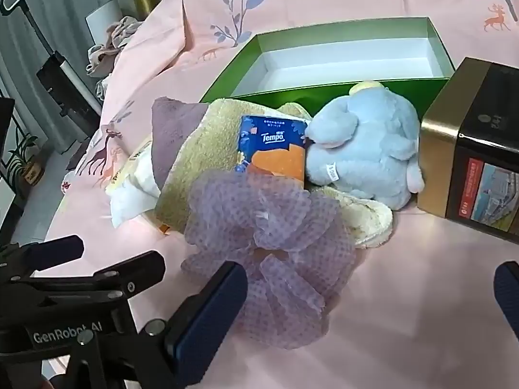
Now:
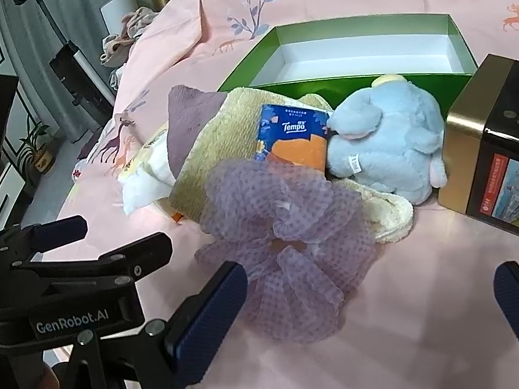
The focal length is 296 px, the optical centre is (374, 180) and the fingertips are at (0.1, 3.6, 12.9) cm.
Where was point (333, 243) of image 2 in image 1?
[313, 250]
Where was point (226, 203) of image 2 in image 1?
[207, 215]
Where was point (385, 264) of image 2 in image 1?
[367, 269]
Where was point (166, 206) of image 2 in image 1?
[153, 218]
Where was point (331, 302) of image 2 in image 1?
[313, 308]
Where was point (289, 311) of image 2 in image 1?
[273, 318]
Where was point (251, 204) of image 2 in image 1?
[231, 215]
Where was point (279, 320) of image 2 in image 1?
[264, 326]
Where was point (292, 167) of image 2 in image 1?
[270, 178]
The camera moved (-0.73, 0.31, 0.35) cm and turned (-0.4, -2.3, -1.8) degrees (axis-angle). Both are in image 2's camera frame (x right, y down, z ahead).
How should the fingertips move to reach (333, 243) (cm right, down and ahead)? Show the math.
Match in image 1: (313, 250)
Lens distortion: too large to triangulate
Depth: about 17.5 cm
Right of the camera = (x - centre x) * depth / focal length = (333 - 374) * 17.5 / 296 = -2.4 cm
Down from the camera = (y - centre y) * depth / focal length = (243 - 180) * 17.5 / 296 = 3.7 cm
From the fingertips = (right, down, depth) - fingertips = (-2.4, 3.7, 17.5) - (0.1, 3.6, 12.9) = (-2.5, 0.1, 4.6) cm
Between the fingers? no
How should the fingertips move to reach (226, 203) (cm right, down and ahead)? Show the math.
Match in image 1: (207, 215)
Lens distortion: too large to triangulate
Depth: about 14.5 cm
Right of the camera: about -8.0 cm
Down from the camera: about 1.3 cm
From the fingertips = (right, down, depth) - fingertips = (-8.0, 1.3, 14.5) - (0.1, 3.6, 12.9) = (-8.1, -2.3, 1.6) cm
Between the fingers? no
